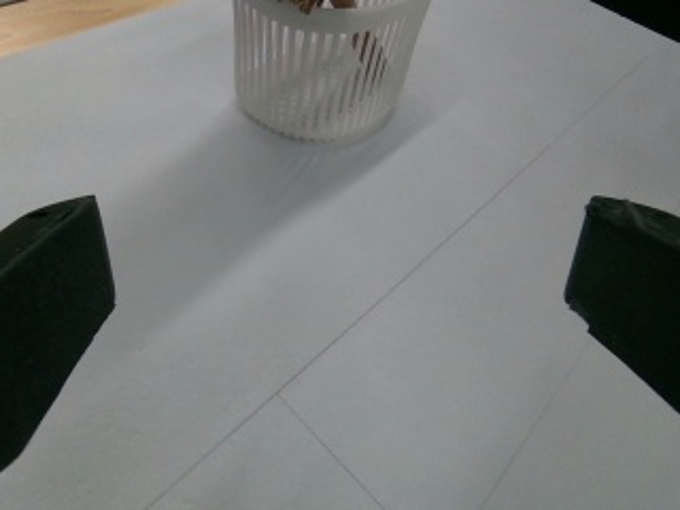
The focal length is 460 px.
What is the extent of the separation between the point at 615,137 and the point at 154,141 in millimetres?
346

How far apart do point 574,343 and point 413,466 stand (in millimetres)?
116

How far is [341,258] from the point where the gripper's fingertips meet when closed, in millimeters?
149

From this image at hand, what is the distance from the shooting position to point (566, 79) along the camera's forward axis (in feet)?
1.363

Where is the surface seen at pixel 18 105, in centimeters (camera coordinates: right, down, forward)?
(-20.5, -9.6, 27.9)

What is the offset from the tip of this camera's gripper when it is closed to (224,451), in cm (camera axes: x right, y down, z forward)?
(-4.6, 8.6, 7.9)

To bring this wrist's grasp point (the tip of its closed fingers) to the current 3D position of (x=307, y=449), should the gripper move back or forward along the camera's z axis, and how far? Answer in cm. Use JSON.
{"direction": "forward", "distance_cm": 8.6}

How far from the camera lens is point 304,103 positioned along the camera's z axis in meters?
0.280

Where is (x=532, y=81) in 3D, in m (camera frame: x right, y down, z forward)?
(0.164, -0.148, 0.404)

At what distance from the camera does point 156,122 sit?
293 millimetres

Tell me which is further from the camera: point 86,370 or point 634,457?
point 634,457

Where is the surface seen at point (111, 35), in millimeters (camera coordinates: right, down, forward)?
(-175, -168, 340)

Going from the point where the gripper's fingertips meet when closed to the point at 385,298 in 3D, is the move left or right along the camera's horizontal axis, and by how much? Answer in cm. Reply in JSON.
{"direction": "right", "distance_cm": 2.6}

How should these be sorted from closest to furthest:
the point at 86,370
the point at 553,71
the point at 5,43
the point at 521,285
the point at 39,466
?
the point at 39,466
the point at 86,370
the point at 521,285
the point at 5,43
the point at 553,71

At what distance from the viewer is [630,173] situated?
0.351m

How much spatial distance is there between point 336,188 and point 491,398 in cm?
14.7

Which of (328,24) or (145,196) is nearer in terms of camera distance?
(328,24)

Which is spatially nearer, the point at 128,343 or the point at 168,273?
the point at 128,343

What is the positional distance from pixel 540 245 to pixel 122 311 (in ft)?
0.793

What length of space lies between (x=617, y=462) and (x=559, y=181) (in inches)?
7.32

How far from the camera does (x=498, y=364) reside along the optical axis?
236 millimetres

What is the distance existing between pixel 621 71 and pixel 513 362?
35.1 cm

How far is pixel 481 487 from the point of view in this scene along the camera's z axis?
199mm

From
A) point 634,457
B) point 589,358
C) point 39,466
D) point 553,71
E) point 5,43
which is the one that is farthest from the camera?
point 553,71

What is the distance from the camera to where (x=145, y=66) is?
1.065 feet

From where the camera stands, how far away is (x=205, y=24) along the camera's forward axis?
0.370 meters

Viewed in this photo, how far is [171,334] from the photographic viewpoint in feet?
0.695
